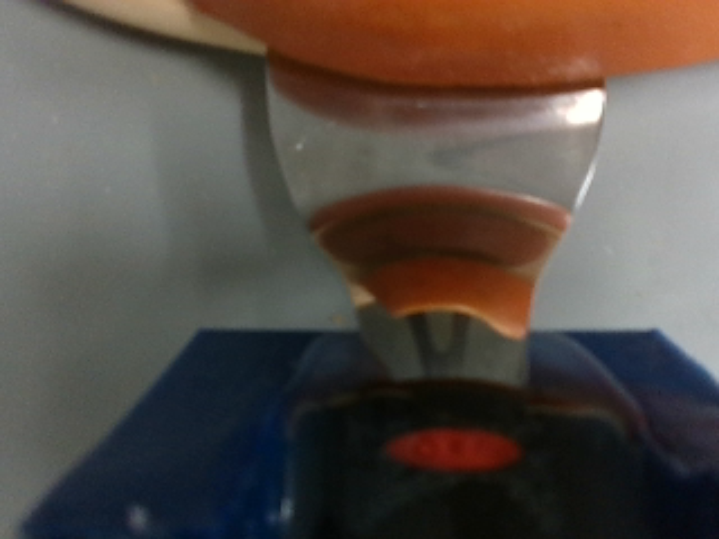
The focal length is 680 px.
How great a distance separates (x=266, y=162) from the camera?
0.342 ft

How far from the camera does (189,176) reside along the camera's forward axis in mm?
103

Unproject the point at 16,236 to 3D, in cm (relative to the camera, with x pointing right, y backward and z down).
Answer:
(-5.2, -10.1, -0.5)

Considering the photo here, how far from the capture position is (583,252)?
106 millimetres

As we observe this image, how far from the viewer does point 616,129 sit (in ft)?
0.35

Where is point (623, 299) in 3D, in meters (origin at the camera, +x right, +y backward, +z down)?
(0.039, -0.106, 0.005)

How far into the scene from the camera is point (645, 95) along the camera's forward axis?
0.11 metres

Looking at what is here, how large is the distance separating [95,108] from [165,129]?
1.1cm

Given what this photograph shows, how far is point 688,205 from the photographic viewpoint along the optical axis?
10.8 centimetres

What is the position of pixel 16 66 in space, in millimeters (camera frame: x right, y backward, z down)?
(-54, -105, -31)

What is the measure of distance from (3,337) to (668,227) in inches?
4.01

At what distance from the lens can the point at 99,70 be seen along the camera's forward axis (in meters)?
0.10

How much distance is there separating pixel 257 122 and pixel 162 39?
1.9 cm

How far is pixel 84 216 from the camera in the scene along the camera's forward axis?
0.10 metres

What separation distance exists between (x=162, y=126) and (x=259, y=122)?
14 millimetres

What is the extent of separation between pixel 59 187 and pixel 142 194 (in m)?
0.01

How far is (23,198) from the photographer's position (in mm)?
102
